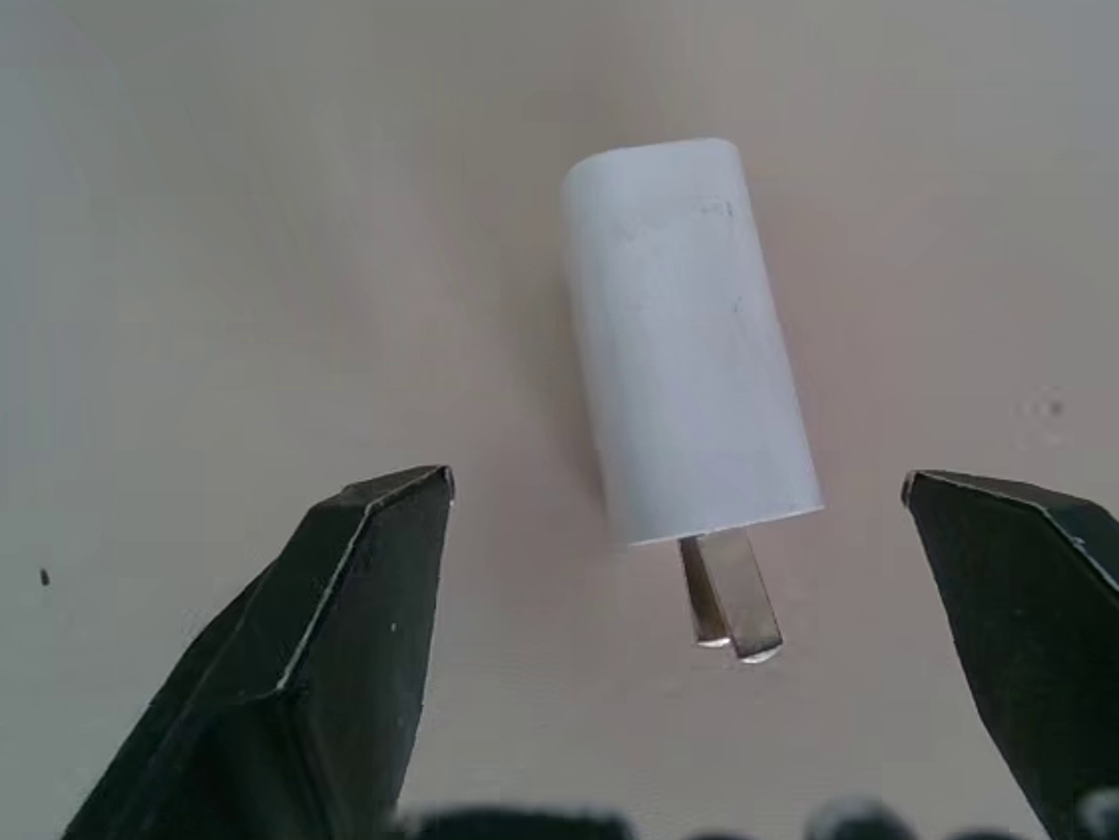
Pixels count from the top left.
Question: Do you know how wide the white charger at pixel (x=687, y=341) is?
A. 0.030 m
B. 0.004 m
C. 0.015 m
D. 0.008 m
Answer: A. 0.030 m

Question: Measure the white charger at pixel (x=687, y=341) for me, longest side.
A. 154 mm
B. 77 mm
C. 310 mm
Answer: B. 77 mm

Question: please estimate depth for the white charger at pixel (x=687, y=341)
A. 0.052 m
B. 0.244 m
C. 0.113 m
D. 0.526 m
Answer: C. 0.113 m

